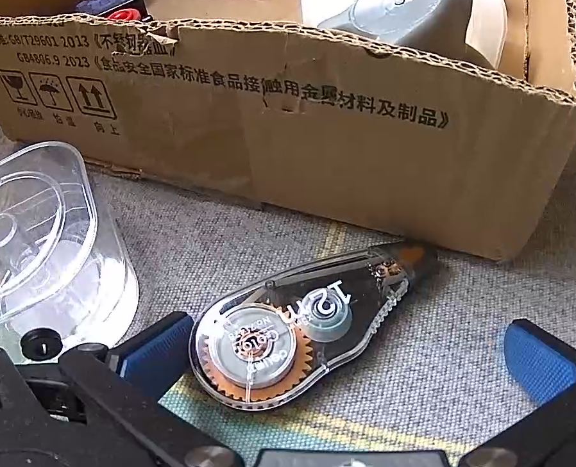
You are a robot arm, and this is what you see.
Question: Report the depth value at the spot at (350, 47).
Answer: About 11.3 cm from the camera.

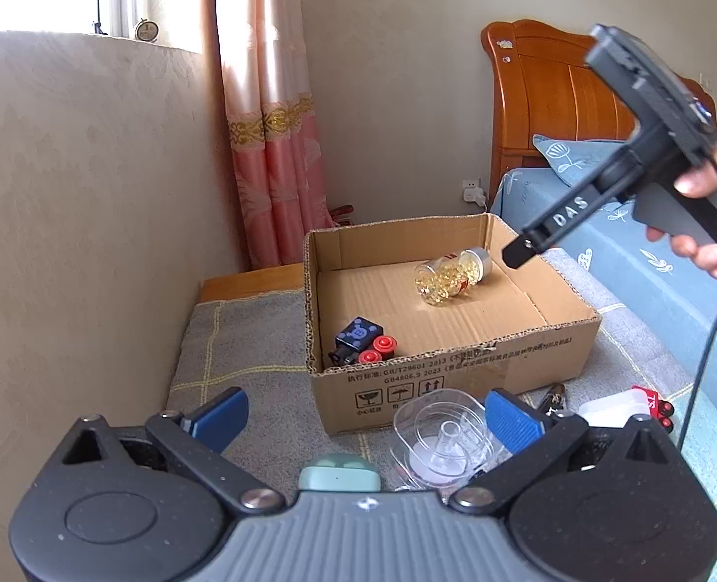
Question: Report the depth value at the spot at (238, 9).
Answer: About 51.0 cm from the camera.

